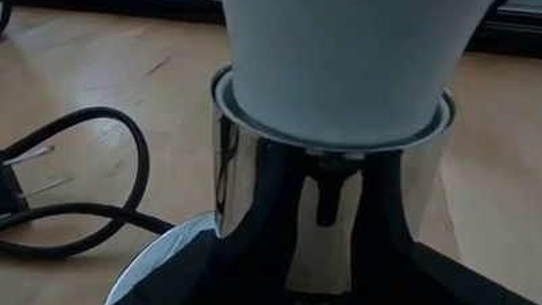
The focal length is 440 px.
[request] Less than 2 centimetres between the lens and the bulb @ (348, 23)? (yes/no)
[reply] No.
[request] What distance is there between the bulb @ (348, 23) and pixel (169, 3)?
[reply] 37.5 centimetres.
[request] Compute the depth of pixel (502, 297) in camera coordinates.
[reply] 6.4 centimetres.
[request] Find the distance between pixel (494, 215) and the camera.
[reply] 18.0 centimetres.
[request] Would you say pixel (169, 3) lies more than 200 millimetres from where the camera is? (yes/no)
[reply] Yes.
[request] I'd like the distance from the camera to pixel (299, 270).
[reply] 7.6 centimetres.
